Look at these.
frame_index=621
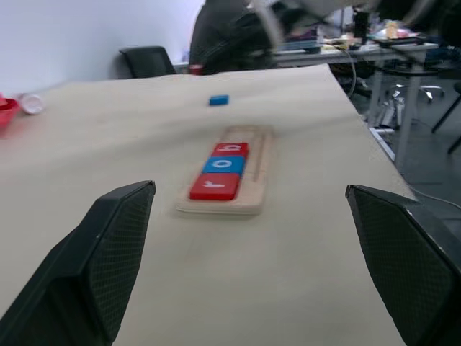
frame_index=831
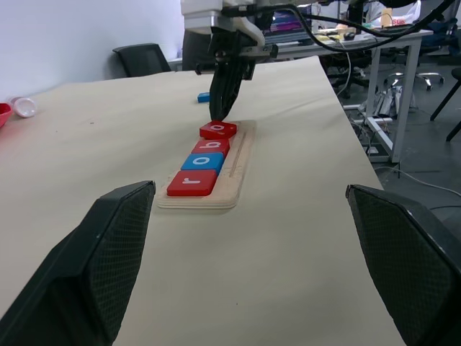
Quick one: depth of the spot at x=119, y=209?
About 6.9 cm.

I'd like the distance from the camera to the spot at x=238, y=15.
About 26.2 cm.

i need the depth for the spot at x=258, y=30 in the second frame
About 31.0 cm.

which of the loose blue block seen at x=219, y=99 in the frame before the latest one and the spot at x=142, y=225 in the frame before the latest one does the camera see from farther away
The loose blue block seen at x=219, y=99 in the frame before the latest one.

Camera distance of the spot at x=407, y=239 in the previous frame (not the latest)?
About 6.7 cm.

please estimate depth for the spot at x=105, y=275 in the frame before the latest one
About 6.1 cm.

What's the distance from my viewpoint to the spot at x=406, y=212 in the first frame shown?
About 6.9 cm.

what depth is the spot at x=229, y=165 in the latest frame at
About 22.8 cm.

